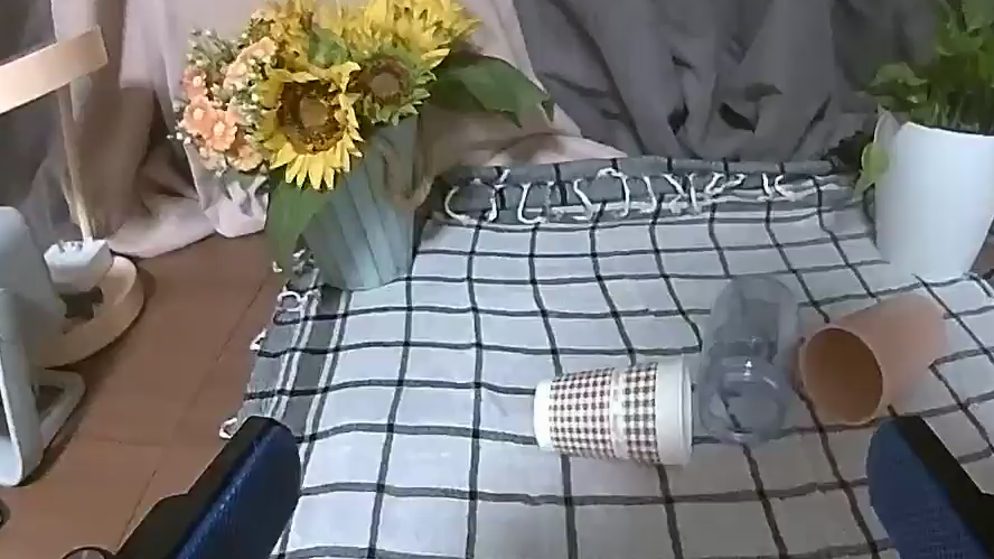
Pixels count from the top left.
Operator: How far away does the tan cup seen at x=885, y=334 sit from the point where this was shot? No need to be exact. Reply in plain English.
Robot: Along the camera's viewing axis, the tan cup seen at x=885, y=334 is 43 cm out.
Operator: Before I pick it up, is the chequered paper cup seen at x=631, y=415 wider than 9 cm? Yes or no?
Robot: No.
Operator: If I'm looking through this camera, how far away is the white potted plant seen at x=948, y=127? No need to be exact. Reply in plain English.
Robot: In this image, the depth of the white potted plant seen at x=948, y=127 is roughly 56 cm.
